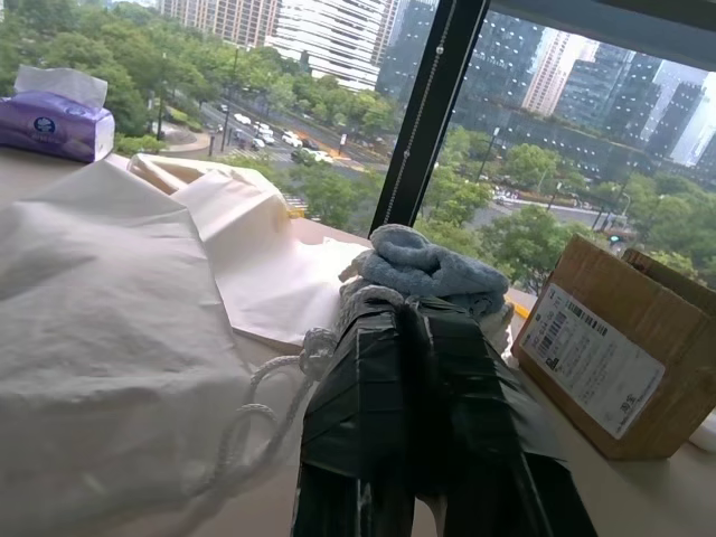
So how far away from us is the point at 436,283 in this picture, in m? 0.312 m.
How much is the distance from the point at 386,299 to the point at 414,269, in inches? 9.3 in.
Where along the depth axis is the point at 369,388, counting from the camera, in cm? 6.2 cm.
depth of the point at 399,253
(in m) 0.333 m.
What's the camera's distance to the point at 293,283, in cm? 37.3 cm.
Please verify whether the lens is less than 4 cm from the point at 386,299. Nope.
